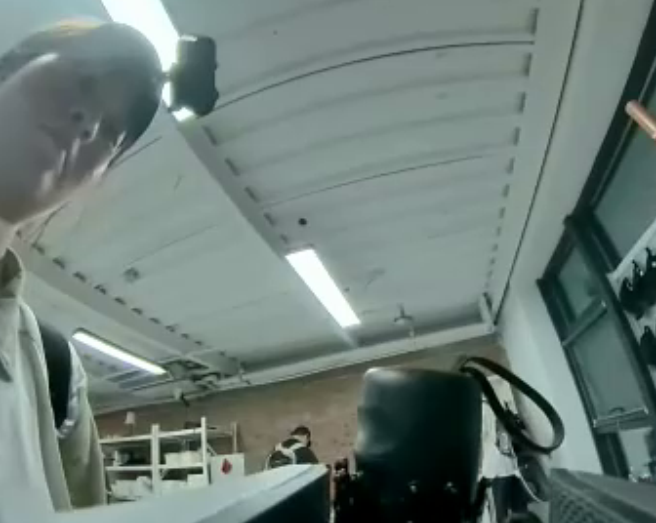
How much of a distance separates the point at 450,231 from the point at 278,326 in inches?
86.72

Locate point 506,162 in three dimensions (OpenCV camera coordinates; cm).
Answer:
(114.1, -72.6, 175.2)

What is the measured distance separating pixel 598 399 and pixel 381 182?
234.6 cm

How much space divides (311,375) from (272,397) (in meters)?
0.640

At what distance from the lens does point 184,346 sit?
142.22 inches

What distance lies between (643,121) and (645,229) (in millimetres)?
1348

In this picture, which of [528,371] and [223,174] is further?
[528,371]

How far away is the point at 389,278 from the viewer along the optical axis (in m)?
2.824

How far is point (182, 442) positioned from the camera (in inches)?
145.77

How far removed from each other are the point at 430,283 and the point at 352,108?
194.2cm

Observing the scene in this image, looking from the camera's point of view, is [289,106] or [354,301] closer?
[289,106]

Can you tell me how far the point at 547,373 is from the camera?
1.915 m

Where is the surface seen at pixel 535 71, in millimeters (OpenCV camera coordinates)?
(979, -1082, 1224)

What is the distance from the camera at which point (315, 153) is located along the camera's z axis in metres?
1.806

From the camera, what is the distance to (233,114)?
1.598 meters

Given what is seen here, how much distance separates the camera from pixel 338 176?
1937 millimetres

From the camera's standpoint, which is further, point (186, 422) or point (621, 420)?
point (186, 422)

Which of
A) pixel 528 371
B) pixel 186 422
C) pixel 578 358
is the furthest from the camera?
pixel 186 422

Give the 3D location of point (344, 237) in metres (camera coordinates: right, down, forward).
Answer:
(0.125, -0.191, 2.378)

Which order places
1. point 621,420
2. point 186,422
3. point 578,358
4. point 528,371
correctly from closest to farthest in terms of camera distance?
point 621,420 < point 578,358 < point 528,371 < point 186,422

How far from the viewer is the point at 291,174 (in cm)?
191.9

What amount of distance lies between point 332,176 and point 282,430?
10.621ft

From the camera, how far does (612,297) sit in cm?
124.3
